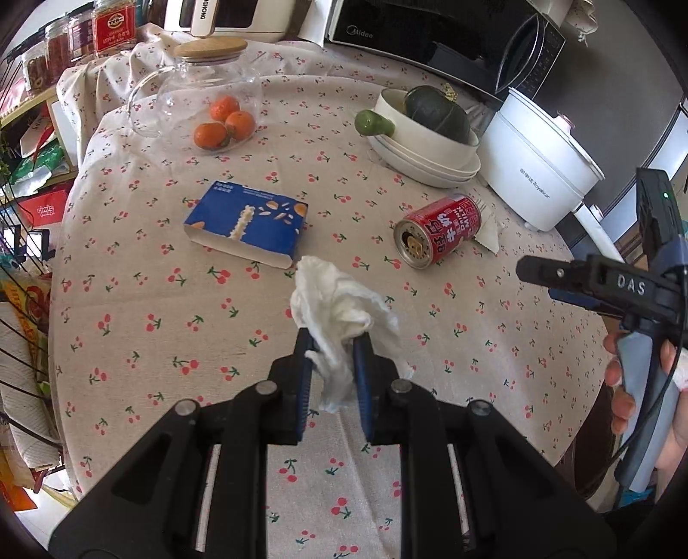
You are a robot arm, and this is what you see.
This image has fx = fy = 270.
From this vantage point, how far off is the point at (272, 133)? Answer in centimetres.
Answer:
30.2 cm
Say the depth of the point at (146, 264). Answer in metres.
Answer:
0.177 m
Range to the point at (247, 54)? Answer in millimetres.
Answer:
286 mm
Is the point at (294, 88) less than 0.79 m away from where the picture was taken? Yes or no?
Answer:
yes
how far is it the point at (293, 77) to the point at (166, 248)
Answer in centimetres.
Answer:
31.8 cm
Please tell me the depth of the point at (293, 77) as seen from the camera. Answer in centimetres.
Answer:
32.4 cm
